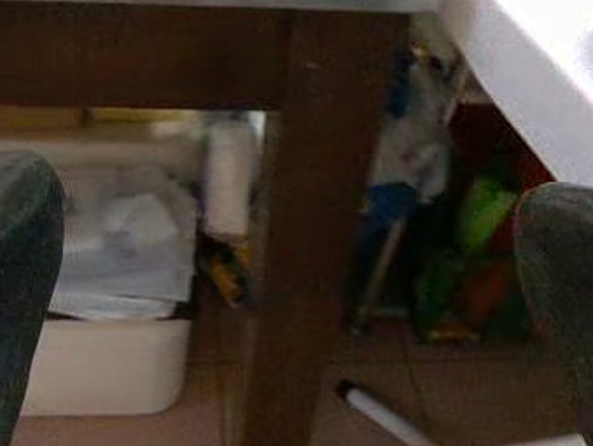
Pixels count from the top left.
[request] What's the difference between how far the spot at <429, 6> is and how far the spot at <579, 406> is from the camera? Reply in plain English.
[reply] By about 0.25 meters.
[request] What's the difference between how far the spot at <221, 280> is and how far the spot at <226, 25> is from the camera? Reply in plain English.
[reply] By about 0.65 meters.
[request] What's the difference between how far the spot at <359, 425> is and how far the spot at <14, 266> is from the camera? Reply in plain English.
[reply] By about 0.91 meters.
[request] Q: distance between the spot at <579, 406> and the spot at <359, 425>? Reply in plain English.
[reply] 0.93 meters or so.
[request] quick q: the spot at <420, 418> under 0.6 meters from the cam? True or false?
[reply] false
